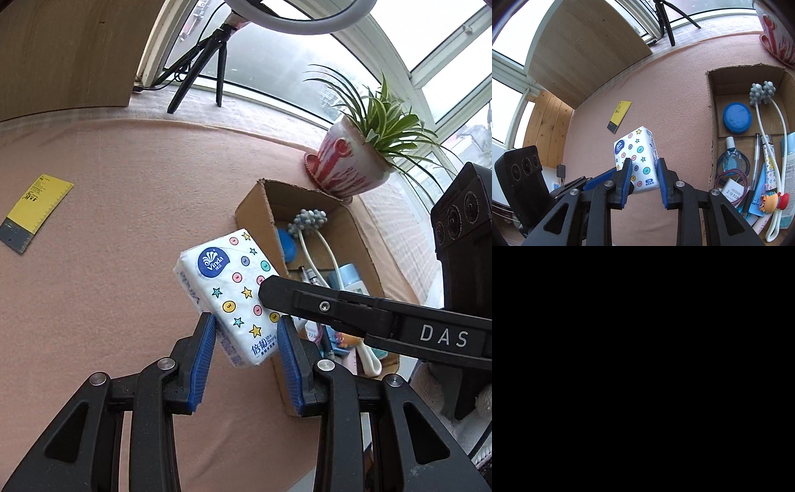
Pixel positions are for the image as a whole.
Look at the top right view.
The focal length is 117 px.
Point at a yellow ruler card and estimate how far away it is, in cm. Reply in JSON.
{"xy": [618, 115], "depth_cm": 32.1}
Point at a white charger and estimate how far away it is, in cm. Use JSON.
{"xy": [732, 191], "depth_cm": 10.0}
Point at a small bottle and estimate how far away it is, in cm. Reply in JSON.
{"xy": [731, 151], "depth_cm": 13.0}
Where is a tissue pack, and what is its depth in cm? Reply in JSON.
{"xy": [638, 160], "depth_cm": 12.2}
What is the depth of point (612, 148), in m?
0.298
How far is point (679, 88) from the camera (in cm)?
23.5
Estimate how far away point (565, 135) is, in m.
0.571
